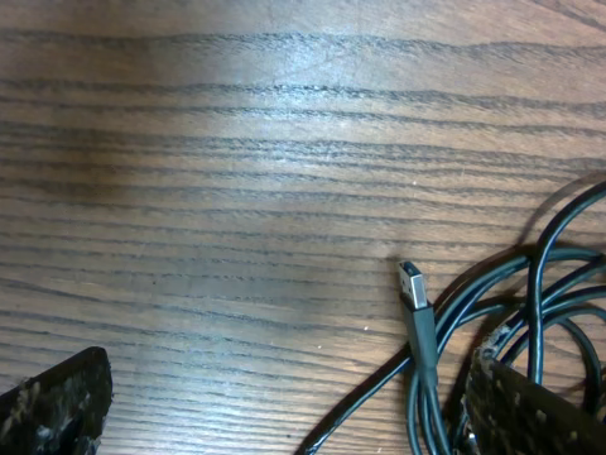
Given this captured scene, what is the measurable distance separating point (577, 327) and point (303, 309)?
0.129m

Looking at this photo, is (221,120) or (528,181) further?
(528,181)

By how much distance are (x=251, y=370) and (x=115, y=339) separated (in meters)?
0.050

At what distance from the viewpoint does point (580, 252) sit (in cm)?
17.2

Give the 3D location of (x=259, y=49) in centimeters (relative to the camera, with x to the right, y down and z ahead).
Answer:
(-1.3, -5.2, 12.1)

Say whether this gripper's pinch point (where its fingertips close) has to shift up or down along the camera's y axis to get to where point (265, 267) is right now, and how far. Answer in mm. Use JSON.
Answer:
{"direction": "up", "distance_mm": 20}

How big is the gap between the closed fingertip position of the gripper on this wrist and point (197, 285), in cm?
5.6

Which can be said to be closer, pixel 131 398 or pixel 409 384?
pixel 131 398

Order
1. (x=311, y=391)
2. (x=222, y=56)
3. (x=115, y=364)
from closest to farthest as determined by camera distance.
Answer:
(x=222, y=56) < (x=115, y=364) < (x=311, y=391)

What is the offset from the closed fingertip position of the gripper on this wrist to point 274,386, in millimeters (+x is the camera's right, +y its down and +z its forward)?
(-8, 27, 63)

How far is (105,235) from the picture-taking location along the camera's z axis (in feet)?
0.415

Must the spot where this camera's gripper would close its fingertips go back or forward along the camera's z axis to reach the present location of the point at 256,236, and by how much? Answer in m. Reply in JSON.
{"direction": "forward", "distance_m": 0.043}

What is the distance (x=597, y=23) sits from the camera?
0.472 ft

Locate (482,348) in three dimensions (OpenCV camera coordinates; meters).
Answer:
(0.077, 0.052, 0.176)

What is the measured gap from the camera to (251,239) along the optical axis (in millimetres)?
138

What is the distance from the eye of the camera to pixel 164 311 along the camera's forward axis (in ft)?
0.454

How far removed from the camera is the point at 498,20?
13.5cm

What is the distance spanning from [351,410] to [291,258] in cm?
7.3

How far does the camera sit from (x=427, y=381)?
163 mm

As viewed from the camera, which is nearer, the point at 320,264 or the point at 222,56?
the point at 222,56

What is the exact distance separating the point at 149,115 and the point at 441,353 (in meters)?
0.140

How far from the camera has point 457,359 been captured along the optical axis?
176 millimetres

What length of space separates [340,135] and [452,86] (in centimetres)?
4.2

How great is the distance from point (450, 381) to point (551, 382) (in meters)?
0.056

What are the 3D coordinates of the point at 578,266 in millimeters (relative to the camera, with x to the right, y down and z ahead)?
(118, 16, 176)

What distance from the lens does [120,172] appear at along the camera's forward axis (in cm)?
12.2

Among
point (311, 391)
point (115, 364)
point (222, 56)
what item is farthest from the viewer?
point (311, 391)
